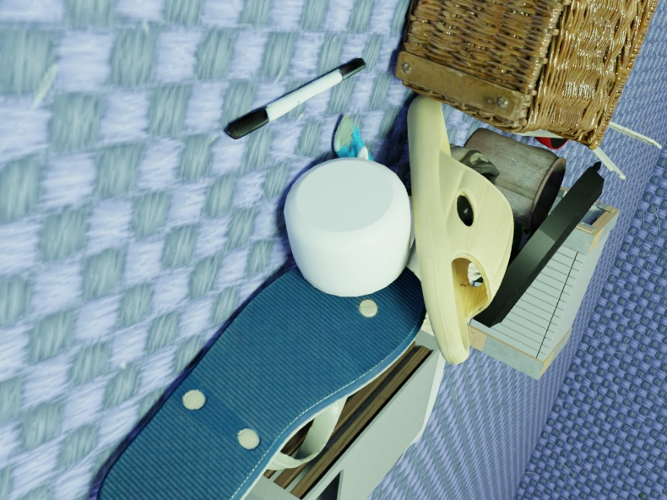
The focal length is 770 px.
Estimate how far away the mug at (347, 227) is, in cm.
59.6
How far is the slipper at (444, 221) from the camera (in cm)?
64.4
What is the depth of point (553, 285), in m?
1.111
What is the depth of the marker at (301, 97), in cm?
53.6
